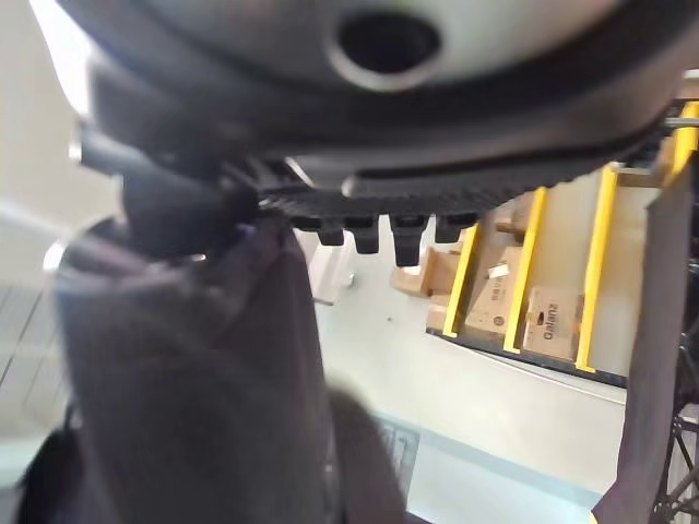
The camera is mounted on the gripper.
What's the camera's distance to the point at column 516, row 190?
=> about 65 mm
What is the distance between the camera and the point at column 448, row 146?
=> about 55 mm
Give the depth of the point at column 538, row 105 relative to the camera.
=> about 51 mm
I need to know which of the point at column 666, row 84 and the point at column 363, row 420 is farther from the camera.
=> the point at column 363, row 420
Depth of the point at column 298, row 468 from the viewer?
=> about 66 mm
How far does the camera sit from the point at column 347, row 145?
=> about 54 mm
